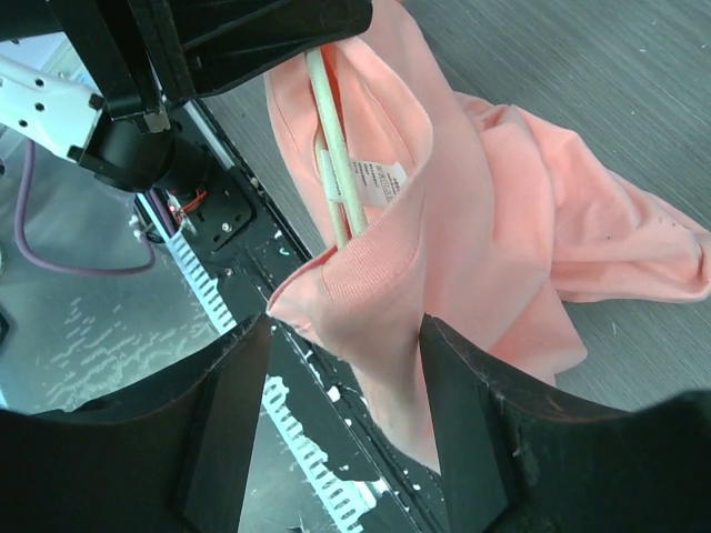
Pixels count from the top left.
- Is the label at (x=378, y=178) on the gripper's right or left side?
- Right
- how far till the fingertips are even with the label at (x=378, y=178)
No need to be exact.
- 7 cm
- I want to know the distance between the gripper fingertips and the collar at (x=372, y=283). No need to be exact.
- 2 cm
